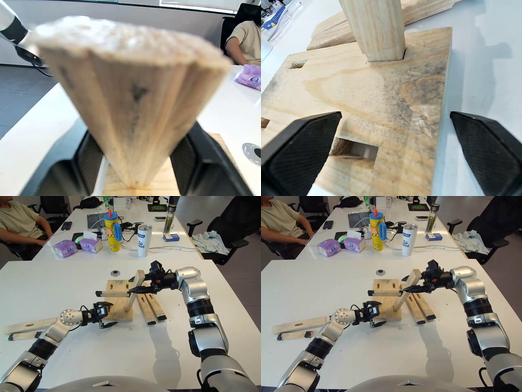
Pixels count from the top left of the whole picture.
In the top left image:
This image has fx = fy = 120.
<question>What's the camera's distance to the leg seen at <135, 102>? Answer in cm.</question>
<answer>That's 5.0 cm.</answer>
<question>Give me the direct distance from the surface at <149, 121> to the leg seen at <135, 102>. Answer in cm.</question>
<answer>approx 1.3 cm</answer>
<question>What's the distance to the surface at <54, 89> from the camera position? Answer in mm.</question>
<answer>It's about 421 mm away.</answer>
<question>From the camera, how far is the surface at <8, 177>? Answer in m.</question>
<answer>Depth: 0.209 m.</answer>
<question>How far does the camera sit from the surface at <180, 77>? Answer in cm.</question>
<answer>I'd say 4.5 cm.</answer>
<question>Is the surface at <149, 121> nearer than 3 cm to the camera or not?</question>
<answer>no</answer>
